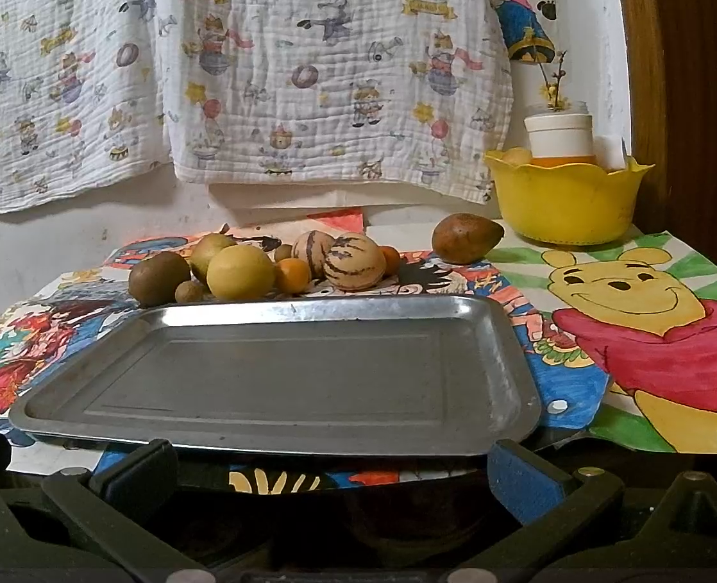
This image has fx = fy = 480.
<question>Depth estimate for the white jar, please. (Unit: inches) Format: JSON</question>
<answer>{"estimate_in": 19.3}</answer>
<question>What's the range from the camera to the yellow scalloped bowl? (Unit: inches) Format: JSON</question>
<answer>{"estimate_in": 18.8}</answer>
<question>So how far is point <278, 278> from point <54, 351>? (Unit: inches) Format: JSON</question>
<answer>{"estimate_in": 8.6}</answer>
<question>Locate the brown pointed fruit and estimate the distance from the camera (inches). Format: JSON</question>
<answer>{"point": [465, 238], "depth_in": 18.4}</answer>
